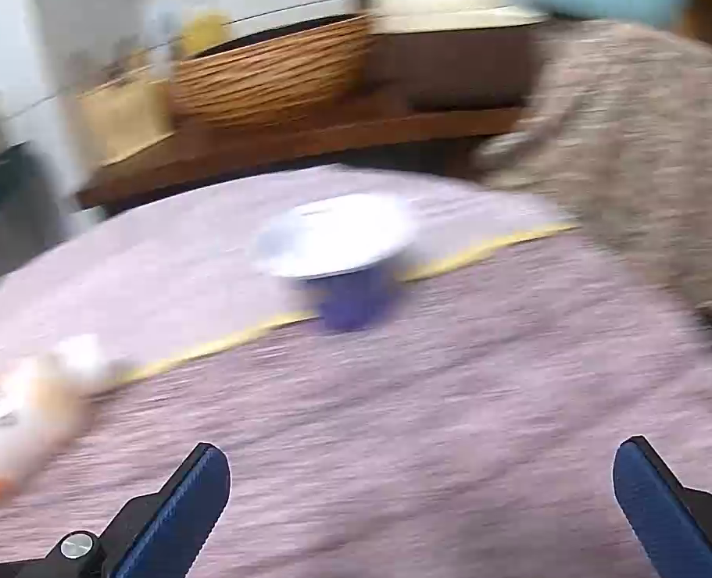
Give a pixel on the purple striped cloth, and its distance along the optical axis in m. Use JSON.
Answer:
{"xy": [420, 565], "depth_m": 0.176}

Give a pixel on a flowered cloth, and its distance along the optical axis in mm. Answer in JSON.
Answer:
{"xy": [639, 150], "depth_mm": 623}

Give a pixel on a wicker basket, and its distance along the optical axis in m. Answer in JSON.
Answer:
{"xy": [271, 72], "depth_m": 0.660}

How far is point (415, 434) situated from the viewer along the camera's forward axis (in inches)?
9.10

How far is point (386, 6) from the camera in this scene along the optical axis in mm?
576

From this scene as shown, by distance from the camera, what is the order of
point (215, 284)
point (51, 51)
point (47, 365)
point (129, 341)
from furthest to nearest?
1. point (51, 51)
2. point (215, 284)
3. point (129, 341)
4. point (47, 365)

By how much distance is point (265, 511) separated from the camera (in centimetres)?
20.9

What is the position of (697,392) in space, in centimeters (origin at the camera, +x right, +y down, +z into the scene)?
(18.3, 5.6, 20.8)

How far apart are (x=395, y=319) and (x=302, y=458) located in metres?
0.11

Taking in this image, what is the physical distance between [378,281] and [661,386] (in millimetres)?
179

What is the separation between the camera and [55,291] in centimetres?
42.6

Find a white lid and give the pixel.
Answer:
[341, 260]

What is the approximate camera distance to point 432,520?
19.1 centimetres

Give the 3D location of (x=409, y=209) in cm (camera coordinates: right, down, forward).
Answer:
(4.6, -6.9, 41.2)

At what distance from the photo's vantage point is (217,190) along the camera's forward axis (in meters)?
0.54

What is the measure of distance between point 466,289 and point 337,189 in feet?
0.68

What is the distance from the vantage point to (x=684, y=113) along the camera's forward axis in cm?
57.5

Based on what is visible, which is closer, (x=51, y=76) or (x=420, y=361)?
(x=420, y=361)

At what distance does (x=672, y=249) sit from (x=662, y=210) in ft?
0.25

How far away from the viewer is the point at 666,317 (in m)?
0.26

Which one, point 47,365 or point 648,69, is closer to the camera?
point 47,365
